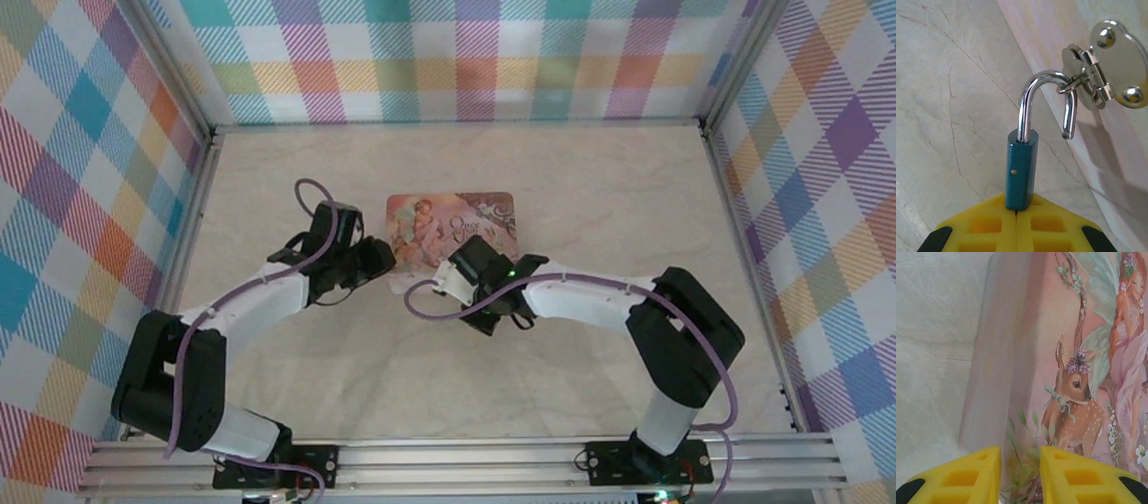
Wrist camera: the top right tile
The spot at pixel (907,185) is further than the padlock seen at (1019,168) by how much? (in millimetres)
Answer: Approx. 44 mm
does the camera sit more than 60 mm from the spot at pixel (954,128)
Answer: Yes
Is it the spot at pixel (922,163) or the spot at pixel (1054,243) that's farther from the camera?
Answer: The spot at pixel (922,163)
Which object, the spot at pixel (1061,106) or the spot at pixel (1030,144), has more distance to the camera?
Answer: The spot at pixel (1061,106)
The spot at pixel (926,230) is how far from the camera? (in millimetres)
Answer: Approx. 116 mm
Please estimate how far the spot at pixel (954,128) lies from the padlock seen at (1019,168). (in millimetres)
Answer: Approx. 62 mm
